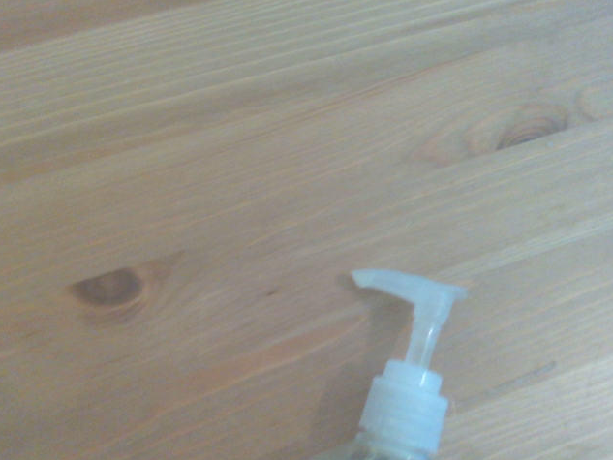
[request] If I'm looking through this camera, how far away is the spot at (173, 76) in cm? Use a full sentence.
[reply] The spot at (173, 76) lies at roughly 25.5 cm from the camera.
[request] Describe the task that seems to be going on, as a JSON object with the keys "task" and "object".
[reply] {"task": "possibly reaching for or handling a bottle", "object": "pump bottle"}
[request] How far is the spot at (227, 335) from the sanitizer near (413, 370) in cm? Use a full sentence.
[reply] The straight-line distance between the spot at (227, 335) and the sanitizer near (413, 370) is 7.2 cm.
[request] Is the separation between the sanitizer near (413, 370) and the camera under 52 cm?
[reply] yes
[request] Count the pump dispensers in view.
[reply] One
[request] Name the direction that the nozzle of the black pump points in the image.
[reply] Left, but the pump is whitish, not black.
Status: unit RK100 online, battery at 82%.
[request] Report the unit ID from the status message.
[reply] RK100
